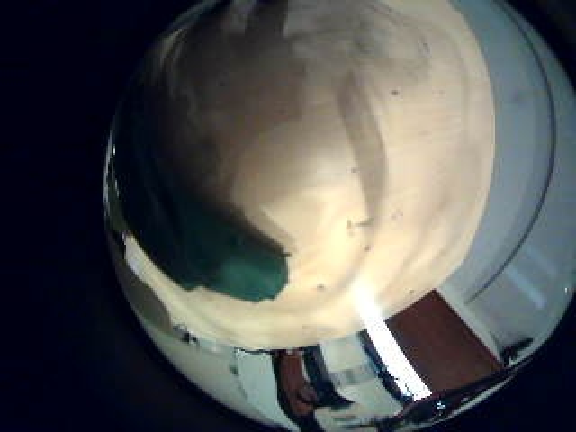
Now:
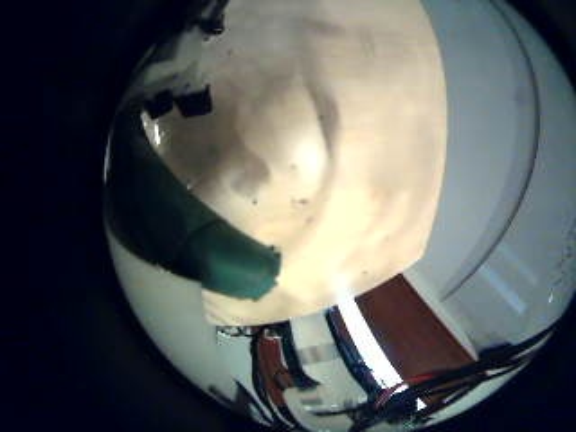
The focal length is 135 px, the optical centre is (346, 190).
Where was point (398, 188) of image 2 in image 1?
[464, 195]
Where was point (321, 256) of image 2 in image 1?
[374, 288]
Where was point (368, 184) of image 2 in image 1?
[441, 194]
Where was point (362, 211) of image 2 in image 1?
[430, 229]
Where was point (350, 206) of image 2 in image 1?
[420, 225]
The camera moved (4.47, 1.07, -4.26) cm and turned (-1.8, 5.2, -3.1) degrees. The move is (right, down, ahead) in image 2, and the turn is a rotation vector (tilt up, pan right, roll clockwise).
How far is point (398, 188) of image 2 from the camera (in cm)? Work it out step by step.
Same point in image 1: (464, 195)
Lens distortion: too large to triangulate
Depth by eye ~ 16.5 cm
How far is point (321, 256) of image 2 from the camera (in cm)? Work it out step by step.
Same point in image 1: (374, 288)
Lens distortion: too large to triangulate
Depth by eye ~ 16.3 cm
